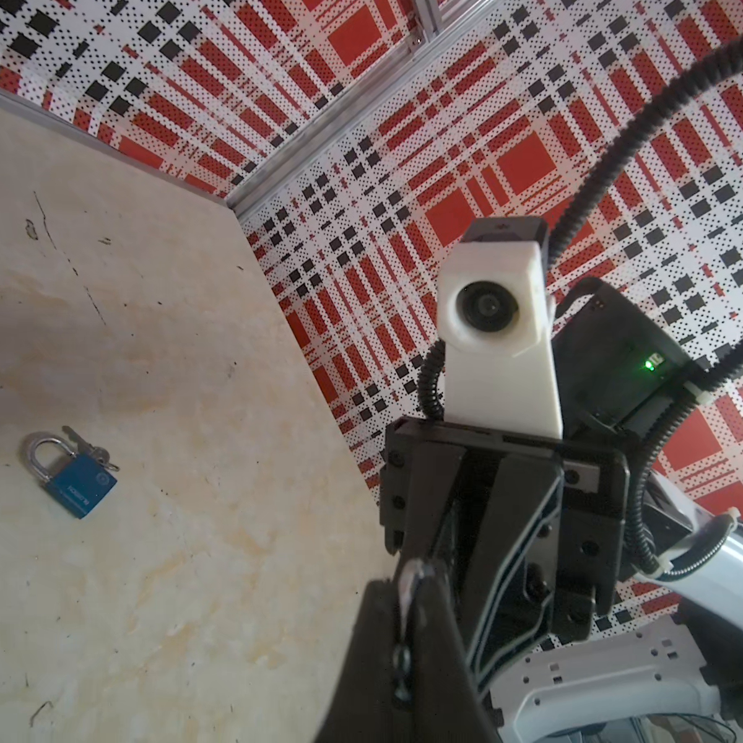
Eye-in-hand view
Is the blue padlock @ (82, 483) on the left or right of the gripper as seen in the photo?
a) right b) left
b)
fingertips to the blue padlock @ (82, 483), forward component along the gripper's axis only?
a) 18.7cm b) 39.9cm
a)
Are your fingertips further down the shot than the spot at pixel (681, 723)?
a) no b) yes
a)
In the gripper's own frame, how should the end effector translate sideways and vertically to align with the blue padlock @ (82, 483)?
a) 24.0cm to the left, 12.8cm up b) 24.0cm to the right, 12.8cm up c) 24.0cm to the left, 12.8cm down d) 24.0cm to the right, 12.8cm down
c)
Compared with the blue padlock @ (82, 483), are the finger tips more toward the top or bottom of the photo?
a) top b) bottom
b)
